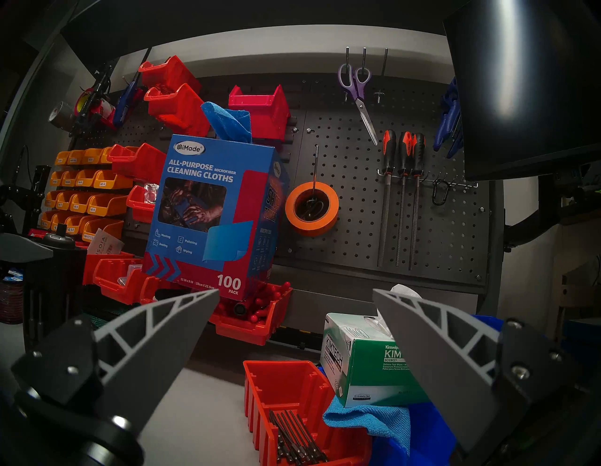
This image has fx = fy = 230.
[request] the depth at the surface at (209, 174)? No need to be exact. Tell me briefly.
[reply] Depth: 0.35 m.
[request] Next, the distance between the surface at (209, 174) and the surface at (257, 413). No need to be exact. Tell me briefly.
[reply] Best guess: 0.32 m.
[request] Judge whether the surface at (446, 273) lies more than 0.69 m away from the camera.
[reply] no
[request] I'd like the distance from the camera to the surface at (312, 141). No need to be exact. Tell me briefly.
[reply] The depth is 0.56 m.
